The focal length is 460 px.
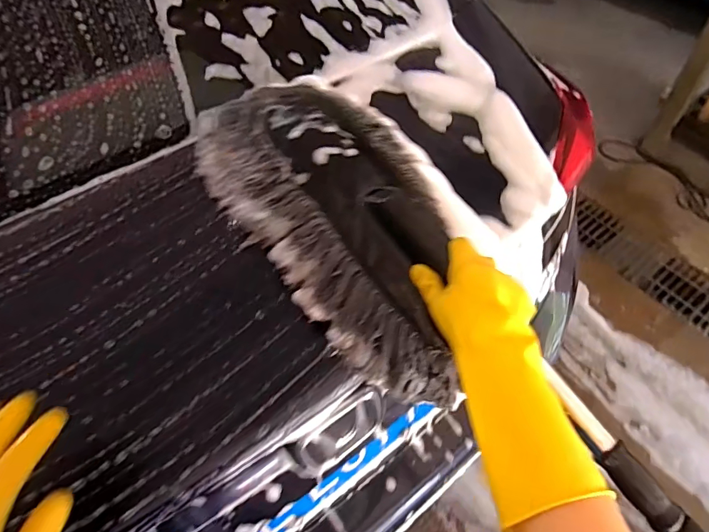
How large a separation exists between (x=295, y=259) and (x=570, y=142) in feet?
1.428

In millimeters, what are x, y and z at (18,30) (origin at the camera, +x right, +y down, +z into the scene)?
(-406, -285, 617)

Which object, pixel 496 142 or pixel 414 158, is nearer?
pixel 414 158

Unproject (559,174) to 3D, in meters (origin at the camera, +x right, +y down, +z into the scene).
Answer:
(0.283, -0.125, 0.616)

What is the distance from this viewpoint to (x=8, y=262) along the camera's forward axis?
504mm

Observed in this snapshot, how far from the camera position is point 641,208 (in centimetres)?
195.7

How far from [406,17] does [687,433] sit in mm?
1406

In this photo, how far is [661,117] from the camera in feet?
6.468

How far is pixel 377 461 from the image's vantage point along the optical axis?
72.6 centimetres

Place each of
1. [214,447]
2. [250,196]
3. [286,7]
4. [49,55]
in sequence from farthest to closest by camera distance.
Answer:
[286,7] → [49,55] → [250,196] → [214,447]

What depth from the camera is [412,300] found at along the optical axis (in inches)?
18.02

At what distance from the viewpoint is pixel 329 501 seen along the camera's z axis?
0.698 meters

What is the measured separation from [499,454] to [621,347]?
1.438m

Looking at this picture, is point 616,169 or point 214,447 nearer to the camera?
point 214,447

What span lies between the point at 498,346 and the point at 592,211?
1.775 metres

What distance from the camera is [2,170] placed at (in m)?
0.553

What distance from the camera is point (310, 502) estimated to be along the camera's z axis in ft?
2.199

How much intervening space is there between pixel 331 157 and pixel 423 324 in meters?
0.219

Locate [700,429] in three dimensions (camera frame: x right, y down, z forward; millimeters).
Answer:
(1057, 499, 1293)

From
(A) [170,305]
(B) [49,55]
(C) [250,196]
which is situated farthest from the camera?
(B) [49,55]

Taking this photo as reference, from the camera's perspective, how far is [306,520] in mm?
684

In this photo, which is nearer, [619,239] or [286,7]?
[286,7]

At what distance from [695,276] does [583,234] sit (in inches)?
17.22
